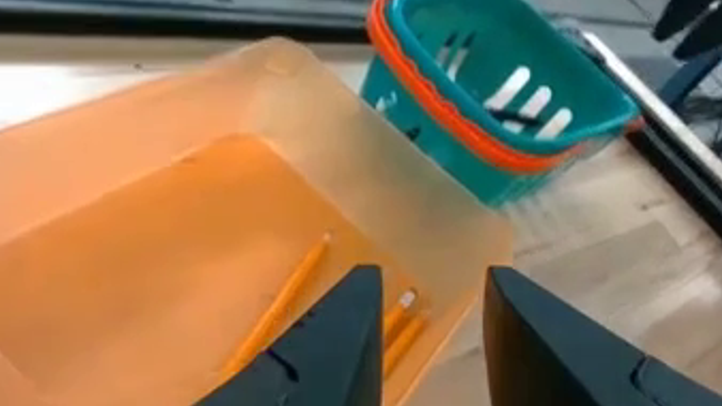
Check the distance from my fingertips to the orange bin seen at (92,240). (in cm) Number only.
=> 26.6
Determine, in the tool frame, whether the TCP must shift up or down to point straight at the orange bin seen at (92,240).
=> down
